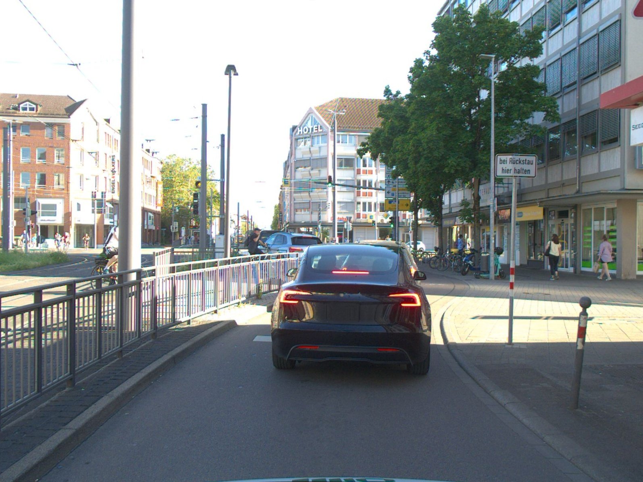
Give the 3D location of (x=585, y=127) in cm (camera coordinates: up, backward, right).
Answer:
(488, -2947, 1190)

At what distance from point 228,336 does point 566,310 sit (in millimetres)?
8148

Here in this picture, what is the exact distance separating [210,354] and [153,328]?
35.1 inches

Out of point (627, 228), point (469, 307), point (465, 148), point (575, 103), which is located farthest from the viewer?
point (465, 148)

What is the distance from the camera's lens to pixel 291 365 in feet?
24.8

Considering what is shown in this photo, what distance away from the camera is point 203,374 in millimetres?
7229

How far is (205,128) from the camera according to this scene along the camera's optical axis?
25.8m

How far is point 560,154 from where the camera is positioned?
31489 mm

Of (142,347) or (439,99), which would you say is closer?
(142,347)

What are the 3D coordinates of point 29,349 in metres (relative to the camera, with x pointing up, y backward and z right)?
(-0.80, -4.95, -2.25)

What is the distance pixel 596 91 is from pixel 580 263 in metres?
7.23

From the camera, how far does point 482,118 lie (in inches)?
1085

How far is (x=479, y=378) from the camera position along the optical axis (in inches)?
290

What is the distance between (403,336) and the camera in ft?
22.6

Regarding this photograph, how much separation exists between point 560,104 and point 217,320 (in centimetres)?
2605

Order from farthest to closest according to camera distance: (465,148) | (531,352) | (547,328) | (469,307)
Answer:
(465,148) > (469,307) > (547,328) > (531,352)

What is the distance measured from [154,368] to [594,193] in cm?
2164

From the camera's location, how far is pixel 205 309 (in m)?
10.8

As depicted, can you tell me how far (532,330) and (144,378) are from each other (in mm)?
6983

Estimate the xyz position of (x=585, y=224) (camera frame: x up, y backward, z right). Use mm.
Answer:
(706, -29533, 11916)

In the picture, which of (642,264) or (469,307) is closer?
(469,307)

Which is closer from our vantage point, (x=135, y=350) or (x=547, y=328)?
(x=135, y=350)

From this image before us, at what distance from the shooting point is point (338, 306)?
6.90m
